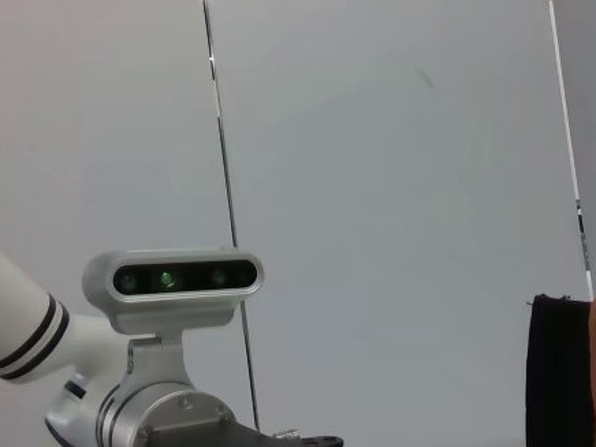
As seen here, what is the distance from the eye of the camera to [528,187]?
94.6 cm

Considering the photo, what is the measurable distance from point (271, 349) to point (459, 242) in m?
0.244

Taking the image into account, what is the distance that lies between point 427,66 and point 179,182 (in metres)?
0.307

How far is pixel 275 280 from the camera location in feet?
2.970

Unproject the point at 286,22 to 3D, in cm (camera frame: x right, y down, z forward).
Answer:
(-1.3, -22.1, 91.4)

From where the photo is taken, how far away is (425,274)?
3.042 ft

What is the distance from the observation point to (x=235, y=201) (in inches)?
35.51

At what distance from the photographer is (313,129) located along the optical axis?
914 mm

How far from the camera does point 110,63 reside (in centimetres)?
88.9

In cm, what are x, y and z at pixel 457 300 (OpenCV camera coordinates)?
(18.1, 8.7, 93.2)

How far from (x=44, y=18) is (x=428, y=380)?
22.26 inches

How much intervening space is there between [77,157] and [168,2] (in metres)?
0.192

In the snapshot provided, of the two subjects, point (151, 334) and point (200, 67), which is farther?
point (200, 67)

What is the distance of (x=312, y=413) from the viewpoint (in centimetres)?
90.7

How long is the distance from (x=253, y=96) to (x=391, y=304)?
0.276m

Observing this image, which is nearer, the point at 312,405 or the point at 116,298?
the point at 116,298

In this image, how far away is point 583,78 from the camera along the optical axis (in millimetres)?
920

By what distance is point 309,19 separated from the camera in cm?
91.8

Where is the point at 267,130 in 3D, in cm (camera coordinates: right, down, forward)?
(-3.4, -10.2, 90.8)

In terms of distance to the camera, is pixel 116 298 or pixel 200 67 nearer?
pixel 116 298

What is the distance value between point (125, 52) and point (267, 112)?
6.31 inches
